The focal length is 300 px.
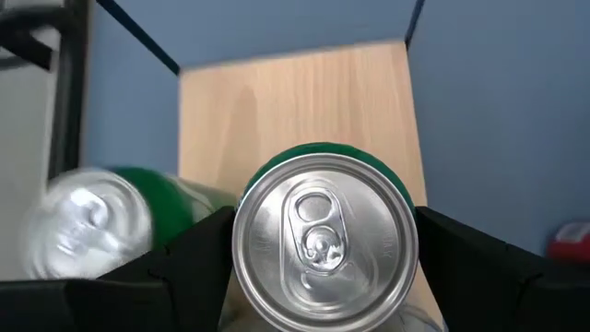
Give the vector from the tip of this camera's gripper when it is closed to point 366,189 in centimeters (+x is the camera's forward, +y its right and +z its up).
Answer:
(-1.7, 1.1, 1.3)

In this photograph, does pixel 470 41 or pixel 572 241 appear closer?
pixel 572 241

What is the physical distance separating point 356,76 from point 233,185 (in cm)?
13.5

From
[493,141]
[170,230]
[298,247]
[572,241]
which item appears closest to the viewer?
[298,247]

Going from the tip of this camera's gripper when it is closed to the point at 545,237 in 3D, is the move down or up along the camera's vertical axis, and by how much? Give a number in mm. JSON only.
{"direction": "down", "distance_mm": 38}

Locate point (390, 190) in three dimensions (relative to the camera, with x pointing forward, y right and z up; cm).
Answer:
(9.1, 2.8, -0.7)

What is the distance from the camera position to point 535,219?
9.78 inches

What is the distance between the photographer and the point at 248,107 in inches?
10.02

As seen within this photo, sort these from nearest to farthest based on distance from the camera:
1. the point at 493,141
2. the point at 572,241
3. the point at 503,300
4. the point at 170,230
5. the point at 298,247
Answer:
the point at 503,300 → the point at 298,247 → the point at 170,230 → the point at 572,241 → the point at 493,141

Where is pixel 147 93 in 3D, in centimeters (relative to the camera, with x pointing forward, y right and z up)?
(32.0, -16.2, 8.1)

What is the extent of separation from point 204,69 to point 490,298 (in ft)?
0.865

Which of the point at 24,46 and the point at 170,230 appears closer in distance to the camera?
the point at 170,230

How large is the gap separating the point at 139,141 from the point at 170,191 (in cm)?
21.6

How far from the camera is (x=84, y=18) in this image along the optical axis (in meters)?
0.329

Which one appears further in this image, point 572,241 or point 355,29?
point 355,29

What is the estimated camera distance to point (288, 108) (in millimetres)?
249

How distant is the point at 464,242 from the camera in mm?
76

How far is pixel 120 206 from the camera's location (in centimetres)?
11.3

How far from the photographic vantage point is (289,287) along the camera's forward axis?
0.300 ft

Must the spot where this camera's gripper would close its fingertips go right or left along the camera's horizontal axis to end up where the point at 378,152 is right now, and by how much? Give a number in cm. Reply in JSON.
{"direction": "right", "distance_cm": 5.3}

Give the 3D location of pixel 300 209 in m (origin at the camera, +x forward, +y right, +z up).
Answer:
(0.093, 0.001, -0.013)

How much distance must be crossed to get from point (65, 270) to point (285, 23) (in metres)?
0.292

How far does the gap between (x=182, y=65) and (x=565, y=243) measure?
0.382 m

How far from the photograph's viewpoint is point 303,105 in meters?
0.248

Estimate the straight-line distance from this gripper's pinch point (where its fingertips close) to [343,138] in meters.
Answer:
0.138

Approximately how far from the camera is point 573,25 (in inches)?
10.87

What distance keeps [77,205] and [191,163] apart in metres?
0.139
